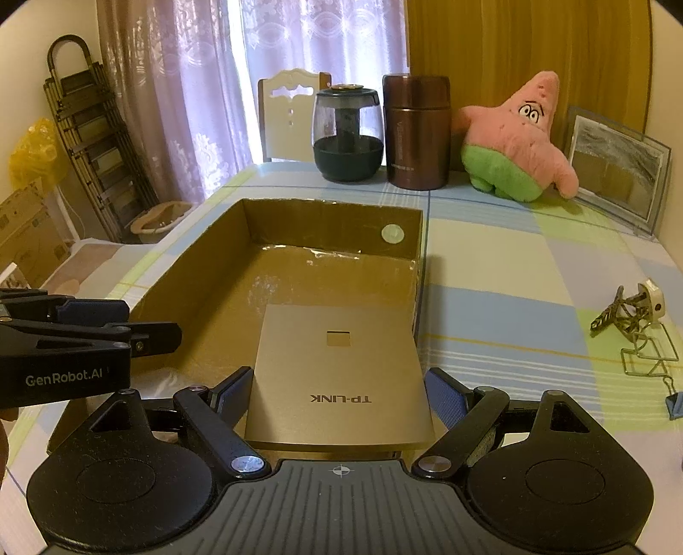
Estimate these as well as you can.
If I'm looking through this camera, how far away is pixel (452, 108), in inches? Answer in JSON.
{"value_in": 18.4}

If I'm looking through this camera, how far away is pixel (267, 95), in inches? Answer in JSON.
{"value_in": 44.3}

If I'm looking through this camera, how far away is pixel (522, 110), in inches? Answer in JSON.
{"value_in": 15.1}

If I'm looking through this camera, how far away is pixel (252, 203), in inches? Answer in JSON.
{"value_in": 14.0}

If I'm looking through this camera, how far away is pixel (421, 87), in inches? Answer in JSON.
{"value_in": 15.5}

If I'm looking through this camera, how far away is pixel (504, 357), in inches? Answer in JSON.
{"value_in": 9.5}

